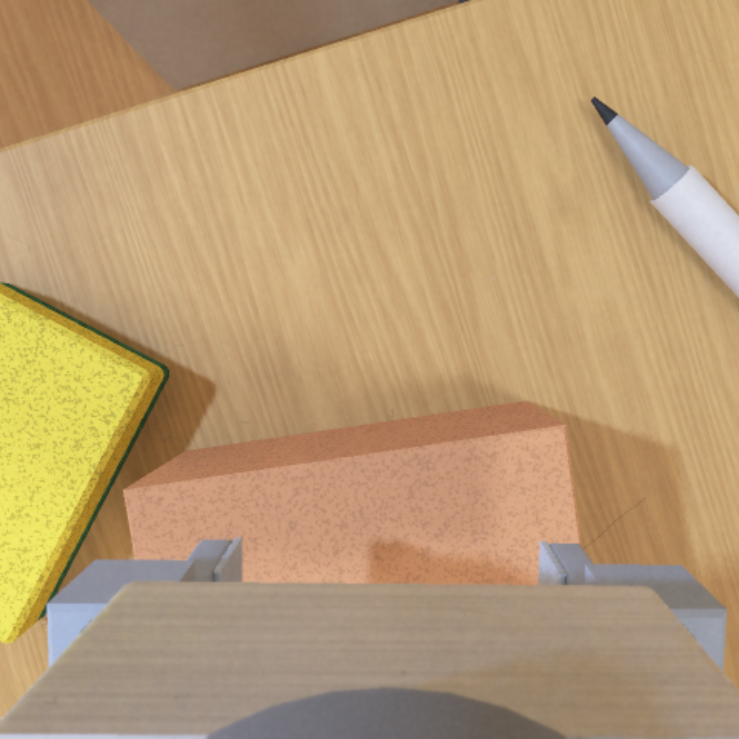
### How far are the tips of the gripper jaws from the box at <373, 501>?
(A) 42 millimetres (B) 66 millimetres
A

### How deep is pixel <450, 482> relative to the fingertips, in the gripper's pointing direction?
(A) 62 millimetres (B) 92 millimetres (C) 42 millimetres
C

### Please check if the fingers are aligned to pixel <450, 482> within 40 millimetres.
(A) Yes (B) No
A

